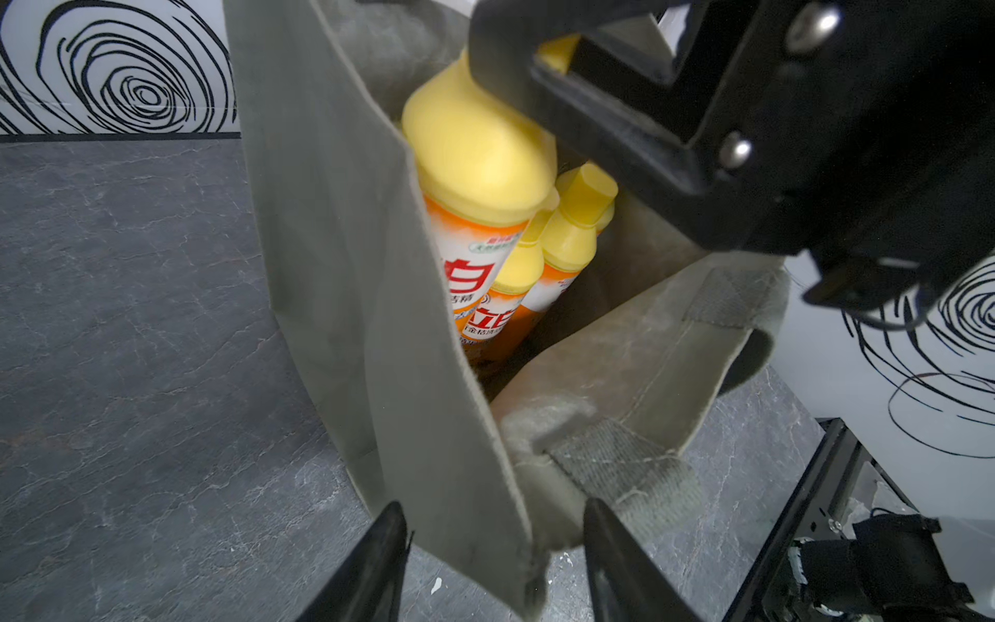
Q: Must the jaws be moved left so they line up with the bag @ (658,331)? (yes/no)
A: No.
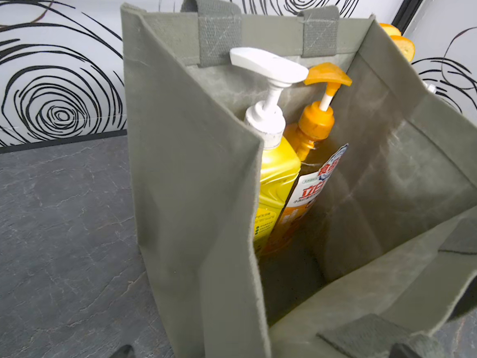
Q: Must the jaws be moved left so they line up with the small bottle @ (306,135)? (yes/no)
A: No.
